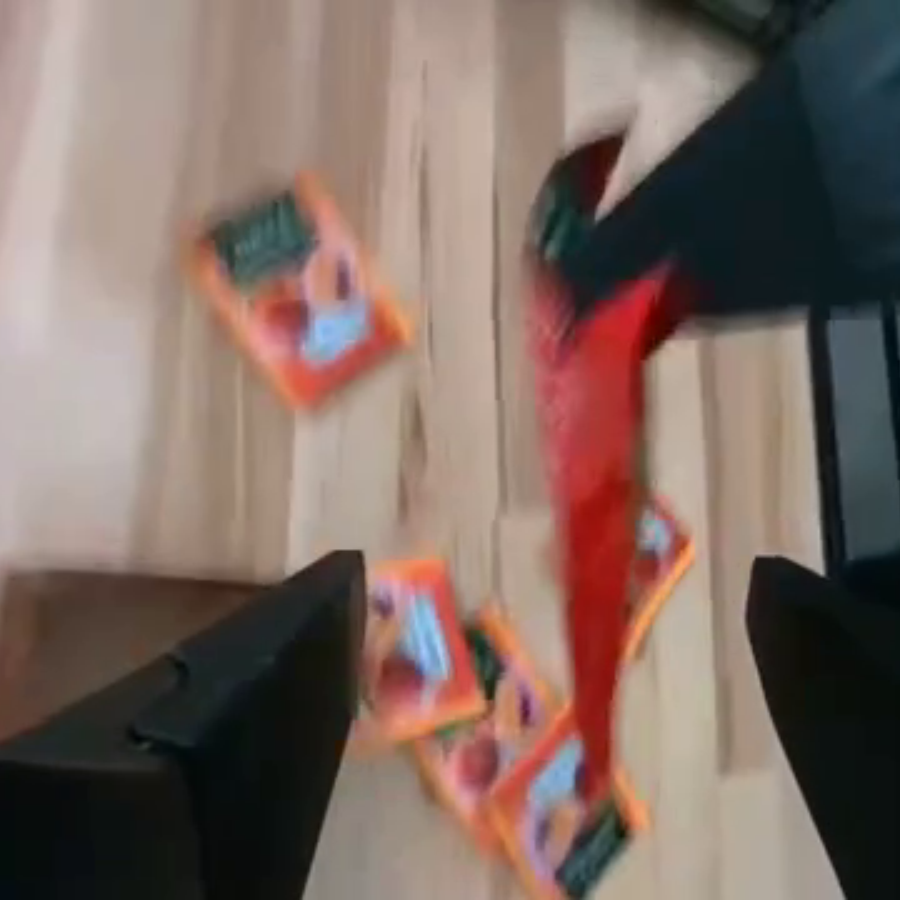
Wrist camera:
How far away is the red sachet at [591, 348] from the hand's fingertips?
35 mm
